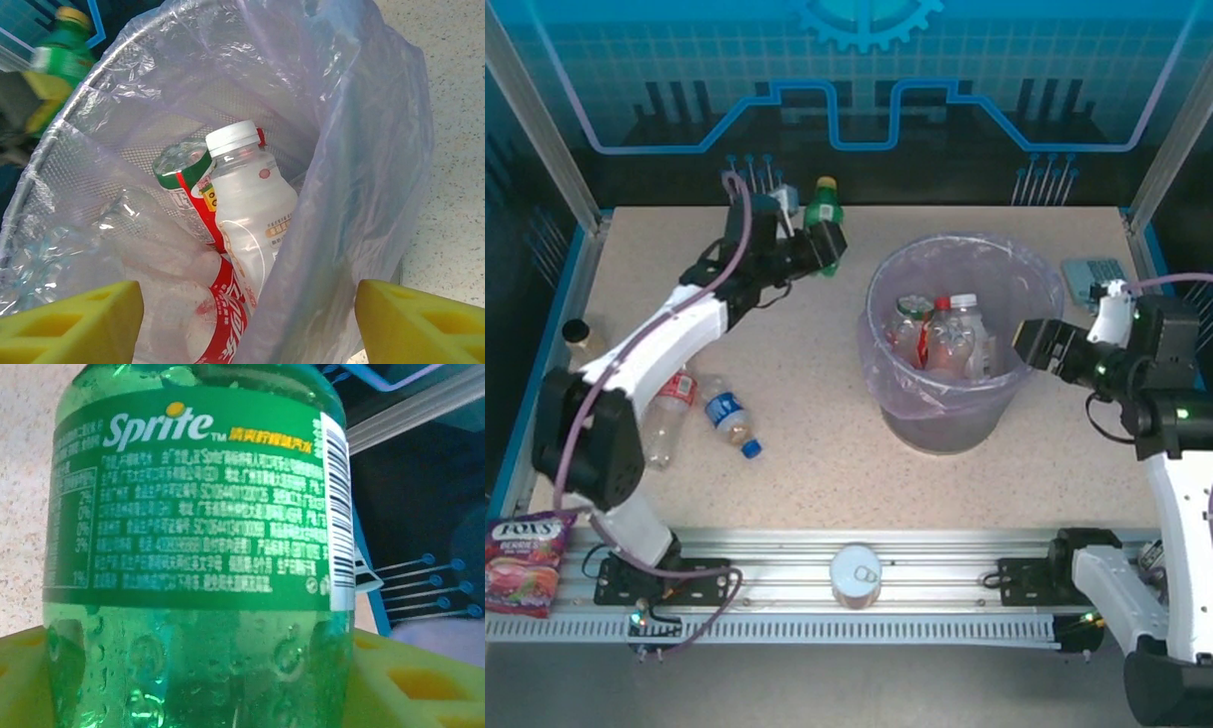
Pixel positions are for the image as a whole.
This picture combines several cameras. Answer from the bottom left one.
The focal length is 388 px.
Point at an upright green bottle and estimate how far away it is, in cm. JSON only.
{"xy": [194, 512], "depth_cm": 6.3}
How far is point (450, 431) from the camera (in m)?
0.646
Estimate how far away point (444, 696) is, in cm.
6.5
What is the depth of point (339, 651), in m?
0.067
